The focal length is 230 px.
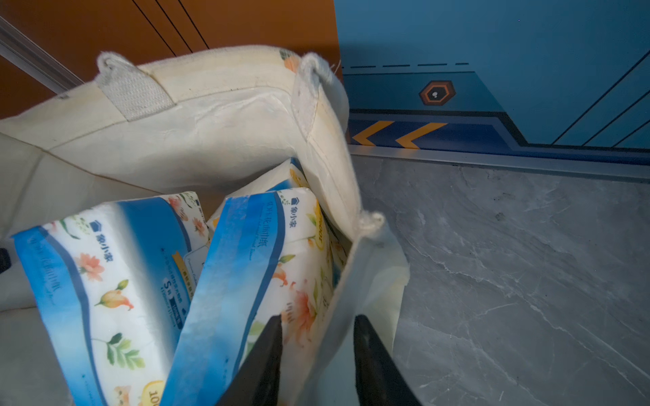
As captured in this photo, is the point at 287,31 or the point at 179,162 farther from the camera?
the point at 287,31

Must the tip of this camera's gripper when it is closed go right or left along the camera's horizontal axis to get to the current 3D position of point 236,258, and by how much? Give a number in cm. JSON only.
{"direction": "left", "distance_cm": 4.6}

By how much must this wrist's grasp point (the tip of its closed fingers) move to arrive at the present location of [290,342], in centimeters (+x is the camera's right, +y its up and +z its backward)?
(-1.3, -0.7, -0.3)

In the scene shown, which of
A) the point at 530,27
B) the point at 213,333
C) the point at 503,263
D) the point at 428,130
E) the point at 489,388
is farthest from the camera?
the point at 428,130

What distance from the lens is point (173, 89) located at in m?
0.177

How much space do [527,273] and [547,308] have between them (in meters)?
0.043

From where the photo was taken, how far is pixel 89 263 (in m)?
0.128

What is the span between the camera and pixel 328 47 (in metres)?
0.310

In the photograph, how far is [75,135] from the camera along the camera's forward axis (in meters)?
0.183

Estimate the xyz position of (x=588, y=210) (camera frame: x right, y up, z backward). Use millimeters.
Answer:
(389, -16, -327)

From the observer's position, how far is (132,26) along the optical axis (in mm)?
356

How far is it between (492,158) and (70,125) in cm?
53.1

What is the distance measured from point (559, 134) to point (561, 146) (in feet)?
0.099

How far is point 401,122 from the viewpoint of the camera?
1.293 ft

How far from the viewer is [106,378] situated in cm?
13.3

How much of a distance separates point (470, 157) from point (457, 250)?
0.522 ft

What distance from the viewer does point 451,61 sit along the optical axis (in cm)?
28.6

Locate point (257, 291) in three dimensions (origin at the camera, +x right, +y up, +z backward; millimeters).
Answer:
(-31, -43, -113)

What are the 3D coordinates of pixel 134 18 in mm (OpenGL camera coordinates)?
(-277, 254, -342)

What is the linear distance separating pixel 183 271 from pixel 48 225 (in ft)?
0.235

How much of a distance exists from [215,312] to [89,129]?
18.4 centimetres

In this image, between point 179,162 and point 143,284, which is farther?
point 179,162

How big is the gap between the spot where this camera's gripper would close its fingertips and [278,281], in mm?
30

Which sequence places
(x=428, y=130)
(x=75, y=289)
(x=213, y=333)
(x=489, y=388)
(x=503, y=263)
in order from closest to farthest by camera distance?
(x=213, y=333) → (x=75, y=289) → (x=489, y=388) → (x=503, y=263) → (x=428, y=130)

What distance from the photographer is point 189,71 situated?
169 mm

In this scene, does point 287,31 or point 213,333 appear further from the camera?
point 287,31

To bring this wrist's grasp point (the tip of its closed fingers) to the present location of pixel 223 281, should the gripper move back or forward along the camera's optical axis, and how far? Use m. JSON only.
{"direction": "forward", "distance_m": 0.026}
